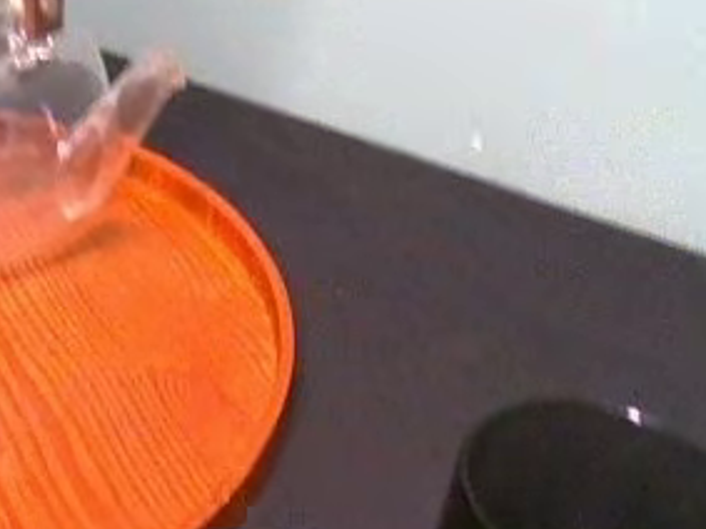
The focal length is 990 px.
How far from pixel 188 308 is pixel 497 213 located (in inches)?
6.44

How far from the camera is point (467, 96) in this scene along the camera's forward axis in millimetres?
485

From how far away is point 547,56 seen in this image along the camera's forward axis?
0.459m

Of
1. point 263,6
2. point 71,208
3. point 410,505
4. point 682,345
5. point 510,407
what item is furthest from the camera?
point 263,6

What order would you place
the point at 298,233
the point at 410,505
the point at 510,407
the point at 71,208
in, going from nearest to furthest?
the point at 510,407 → the point at 410,505 → the point at 71,208 → the point at 298,233

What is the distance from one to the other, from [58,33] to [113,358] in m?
0.111

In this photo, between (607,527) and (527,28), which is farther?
(527,28)

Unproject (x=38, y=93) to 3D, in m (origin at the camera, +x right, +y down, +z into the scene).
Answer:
(-0.107, -0.058, 0.333)

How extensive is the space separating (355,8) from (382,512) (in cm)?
29.0

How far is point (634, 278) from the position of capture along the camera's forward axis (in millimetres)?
417

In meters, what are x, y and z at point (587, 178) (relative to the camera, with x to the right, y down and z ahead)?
(0.103, -0.037, 0.469)

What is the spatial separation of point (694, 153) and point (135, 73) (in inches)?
9.55

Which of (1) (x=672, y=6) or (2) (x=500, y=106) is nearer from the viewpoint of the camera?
(1) (x=672, y=6)

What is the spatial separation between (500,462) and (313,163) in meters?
0.262

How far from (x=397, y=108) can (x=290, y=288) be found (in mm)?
159

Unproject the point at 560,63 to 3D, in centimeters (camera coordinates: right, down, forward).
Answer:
(8.8, -8.5, 45.7)

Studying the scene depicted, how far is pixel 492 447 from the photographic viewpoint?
0.769ft

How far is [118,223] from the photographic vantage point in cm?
39.6

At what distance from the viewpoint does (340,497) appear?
0.284 m

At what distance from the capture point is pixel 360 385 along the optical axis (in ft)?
1.086

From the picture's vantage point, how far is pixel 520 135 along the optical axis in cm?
47.9

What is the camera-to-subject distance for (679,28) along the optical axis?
1.406 ft

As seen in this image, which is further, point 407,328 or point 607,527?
point 407,328
